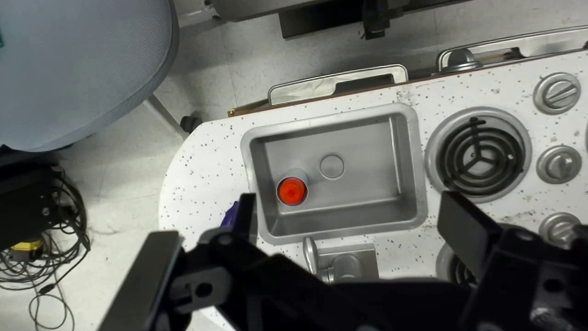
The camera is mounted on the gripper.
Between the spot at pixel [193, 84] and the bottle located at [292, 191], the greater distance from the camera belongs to the spot at pixel [193, 84].
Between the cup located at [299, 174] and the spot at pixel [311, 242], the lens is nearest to the spot at pixel [311, 242].
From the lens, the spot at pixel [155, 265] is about 3.9 inches away.
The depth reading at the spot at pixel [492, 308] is 2.9 inches.
